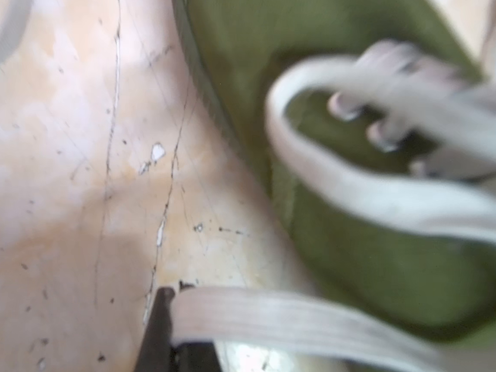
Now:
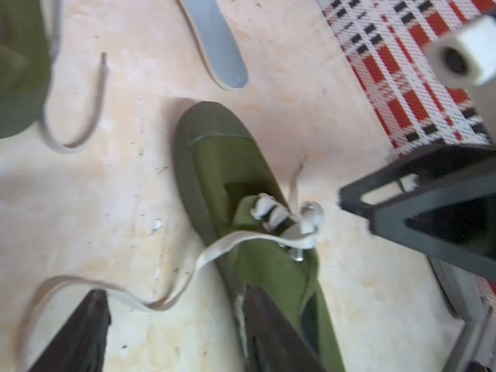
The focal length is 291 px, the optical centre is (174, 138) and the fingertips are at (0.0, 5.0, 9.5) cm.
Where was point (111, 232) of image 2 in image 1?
[69, 180]
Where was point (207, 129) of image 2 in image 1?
out of view
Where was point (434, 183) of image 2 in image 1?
out of view
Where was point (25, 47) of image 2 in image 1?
out of view
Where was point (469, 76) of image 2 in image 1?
out of view
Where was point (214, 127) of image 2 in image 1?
out of view
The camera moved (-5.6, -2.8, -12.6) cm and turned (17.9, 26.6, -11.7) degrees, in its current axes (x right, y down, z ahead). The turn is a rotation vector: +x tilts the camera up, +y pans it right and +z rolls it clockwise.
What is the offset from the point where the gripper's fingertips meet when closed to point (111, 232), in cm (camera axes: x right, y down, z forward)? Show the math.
Same point in image 1: (69, 180)
Lens distortion: small
With the camera's turn undone = (69, 180) rotated by (-17.9, -26.6, 11.7) degrees = (-184, 266)
Shift in x = -184 - 111 = -295 px
Pixels from centre = -184 - 174 = -358 px
Depth = (focal length × move right - pixels from centre × move ahead) / shift = (291 × (-5.6) - (-358) × (-12.6)) / (-295) = (-1629.6 - 4510.8) / (-295) = -6140.4 / (-295) = 20.8 cm
Right of the camera ≈ -4.5 cm
Down from the camera ≈ 6.4 cm
Offset = (right, down, depth) - fingertips = (-4.5, 6.4, 20.8) - (0.0, 5.0, 9.5) = (-4.5, 1.4, 11.3) cm
Between the fingers? no
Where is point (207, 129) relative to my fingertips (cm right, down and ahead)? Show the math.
Same point in image 1: out of view, so can't triangulate
Depth by eye ≈ 25.1 cm
Right of the camera = (x - centre x) × depth / focal length = (207 - 174) × 25.1 / 291 = 2.8 cm
Down from the camera = (y - centre y) × depth / focal length = (129 - 138) × 25.1 / 291 = -0.8 cm
Offset = (right, down, depth) - fingertips = (2.8, -0.8, 25.1) - (0.0, 5.0, 9.5) = (2.8, -5.8, 15.6) cm
Between the fingers? no
